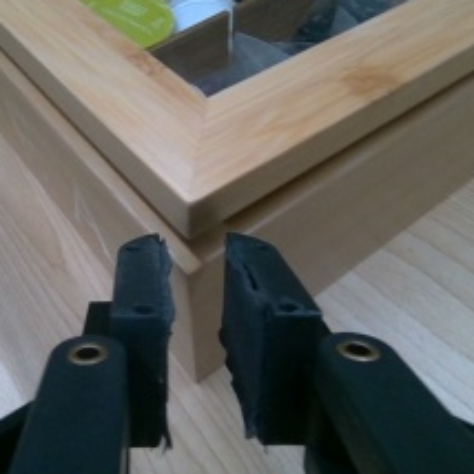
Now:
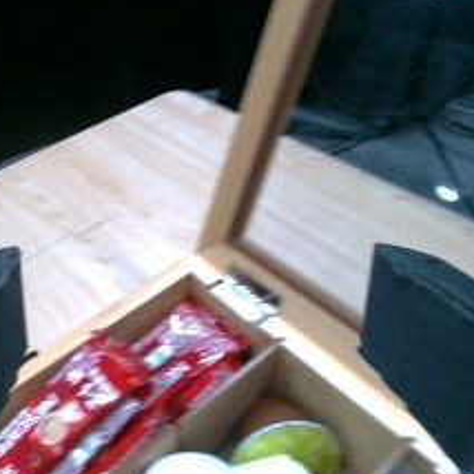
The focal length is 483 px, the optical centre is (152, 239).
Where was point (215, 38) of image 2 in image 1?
out of view
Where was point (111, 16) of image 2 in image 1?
out of view
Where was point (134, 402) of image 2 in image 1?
out of view
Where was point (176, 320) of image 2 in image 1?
out of view
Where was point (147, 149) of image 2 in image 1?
out of view
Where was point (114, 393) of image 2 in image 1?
out of view
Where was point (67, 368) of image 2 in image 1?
out of view
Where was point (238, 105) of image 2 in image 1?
out of view
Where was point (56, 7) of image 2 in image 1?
out of view
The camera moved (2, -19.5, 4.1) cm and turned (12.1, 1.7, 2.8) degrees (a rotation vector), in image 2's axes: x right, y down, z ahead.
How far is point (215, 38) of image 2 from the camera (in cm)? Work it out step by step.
In image 1: out of view, so can't triangulate
Depth ≈ 153.3 cm
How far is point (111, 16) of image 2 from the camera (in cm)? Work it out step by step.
In image 1: out of view, so can't triangulate
Depth ≈ 132.7 cm
